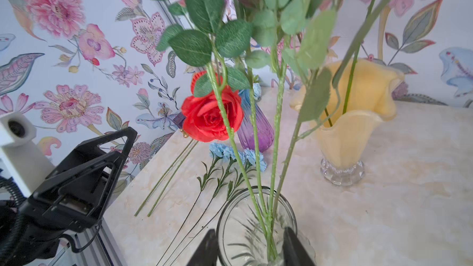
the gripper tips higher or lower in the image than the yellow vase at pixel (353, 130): Lower.
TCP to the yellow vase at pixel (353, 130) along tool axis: 17.0 cm.
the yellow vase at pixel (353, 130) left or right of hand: Right.
